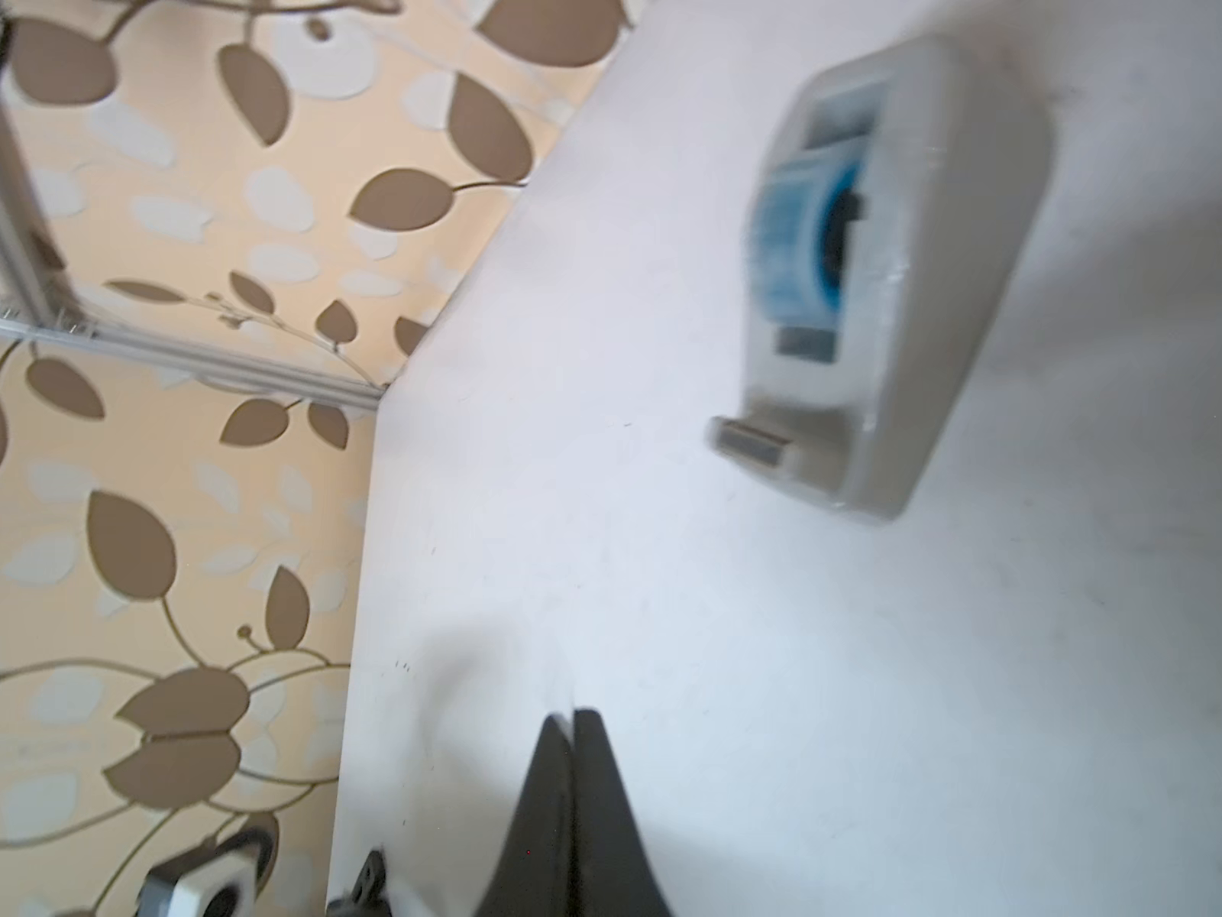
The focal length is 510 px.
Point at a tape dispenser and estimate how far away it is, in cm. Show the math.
Position in the image: (877, 277)
Edge pixels: (748, 216), (995, 316)
Size in pixels = sqrt((995 - 748)**2 + (316 - 216)**2) = 266 px
Real size ~ 7.2 cm
Distance from the camera = focal length * real size / size in pixels = 510 * 7.2 / 266 = 13.8 cm
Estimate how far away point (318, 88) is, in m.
0.407
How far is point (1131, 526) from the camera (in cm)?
11.3
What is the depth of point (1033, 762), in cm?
12.0
